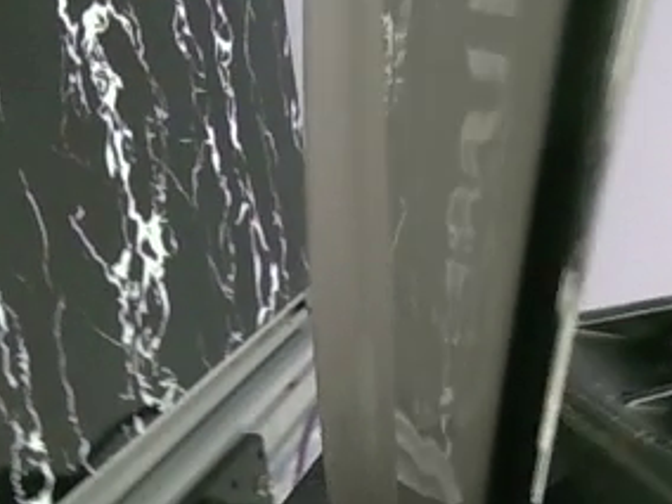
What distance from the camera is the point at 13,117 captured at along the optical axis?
1.384 feet

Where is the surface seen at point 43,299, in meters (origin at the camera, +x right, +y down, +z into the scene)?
(-0.131, 0.022, 0.431)

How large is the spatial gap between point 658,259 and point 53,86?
457 millimetres

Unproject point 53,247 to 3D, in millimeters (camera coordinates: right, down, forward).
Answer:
(-129, -1, 441)

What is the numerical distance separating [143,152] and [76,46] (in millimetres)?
71

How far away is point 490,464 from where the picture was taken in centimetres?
7.7

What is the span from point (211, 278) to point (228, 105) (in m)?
0.116

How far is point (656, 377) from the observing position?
0.236 m

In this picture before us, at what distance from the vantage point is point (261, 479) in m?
0.610

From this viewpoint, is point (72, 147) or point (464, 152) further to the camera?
point (72, 147)

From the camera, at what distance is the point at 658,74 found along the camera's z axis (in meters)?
0.660

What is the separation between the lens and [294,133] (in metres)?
0.724

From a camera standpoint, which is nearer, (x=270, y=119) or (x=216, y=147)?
(x=216, y=147)

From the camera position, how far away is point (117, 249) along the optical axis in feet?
1.603

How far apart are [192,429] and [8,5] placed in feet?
0.833

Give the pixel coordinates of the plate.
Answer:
[427,126]

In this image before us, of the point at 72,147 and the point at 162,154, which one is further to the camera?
the point at 162,154

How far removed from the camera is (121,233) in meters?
0.494
